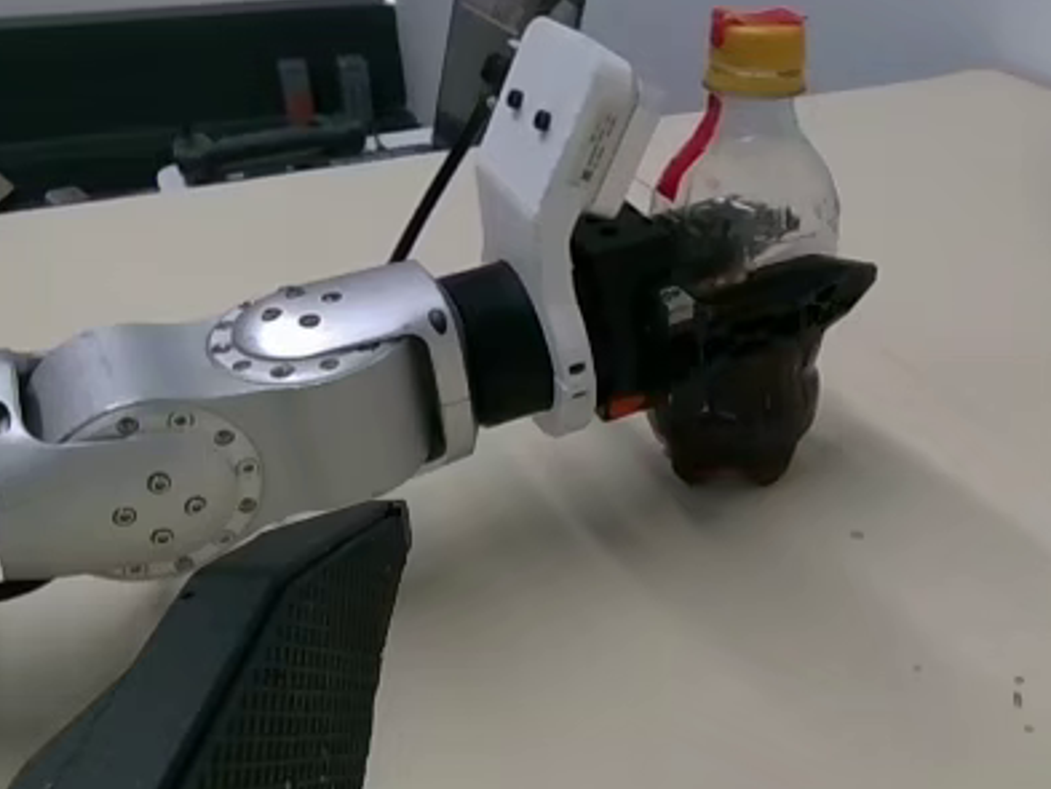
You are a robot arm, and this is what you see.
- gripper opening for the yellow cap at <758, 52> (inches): 1.2
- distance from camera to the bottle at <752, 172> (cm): 34.4
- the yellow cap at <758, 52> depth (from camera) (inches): 13.0
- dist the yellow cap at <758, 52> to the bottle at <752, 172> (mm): 37
